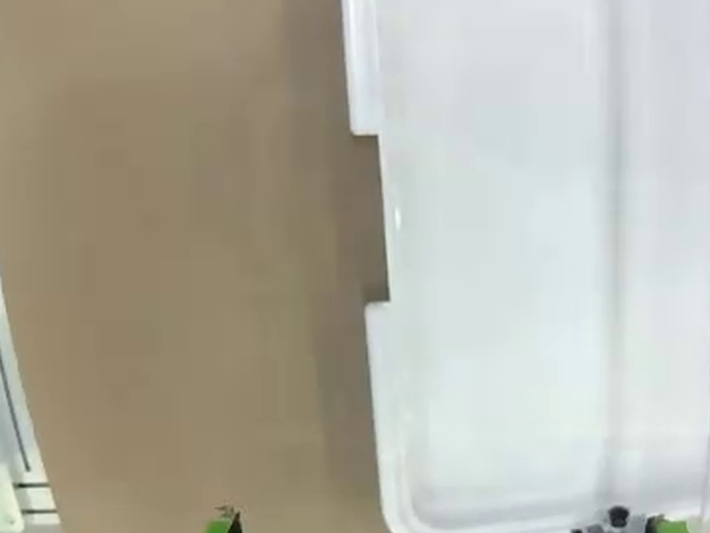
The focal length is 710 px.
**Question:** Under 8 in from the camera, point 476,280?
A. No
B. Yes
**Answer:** A

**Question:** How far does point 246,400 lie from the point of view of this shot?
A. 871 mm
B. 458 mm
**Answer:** B

